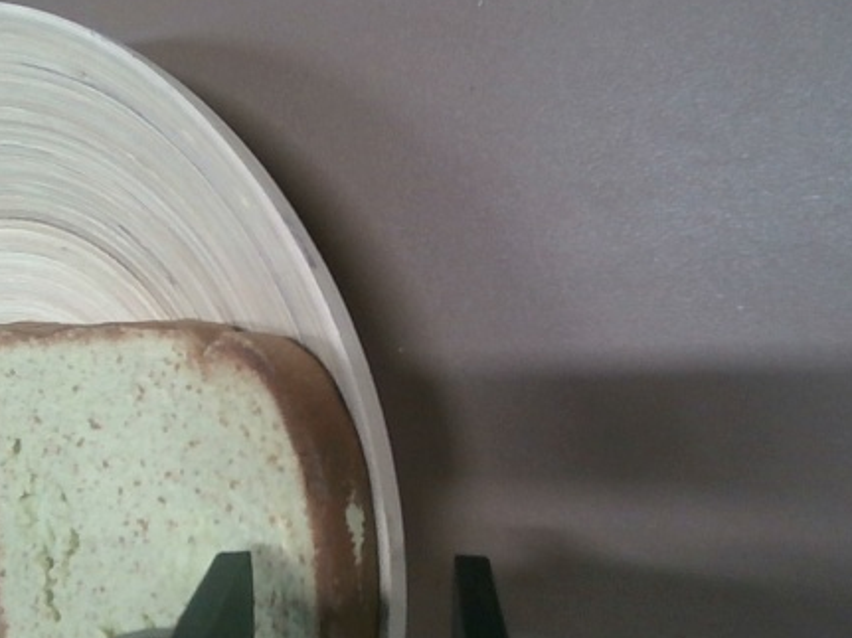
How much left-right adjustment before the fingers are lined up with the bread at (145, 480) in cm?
Left by 5.2 cm.
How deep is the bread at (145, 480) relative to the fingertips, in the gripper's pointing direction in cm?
Around 2.4 cm.
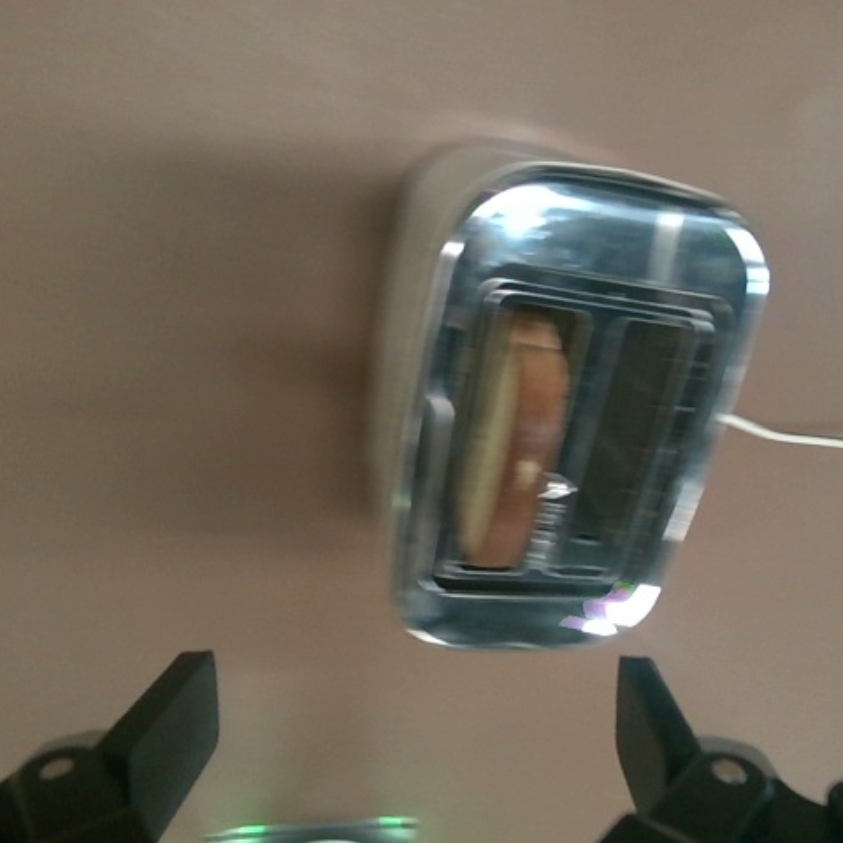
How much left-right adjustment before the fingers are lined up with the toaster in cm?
Right by 6.4 cm.
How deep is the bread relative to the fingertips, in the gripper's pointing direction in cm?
Around 11.6 cm.
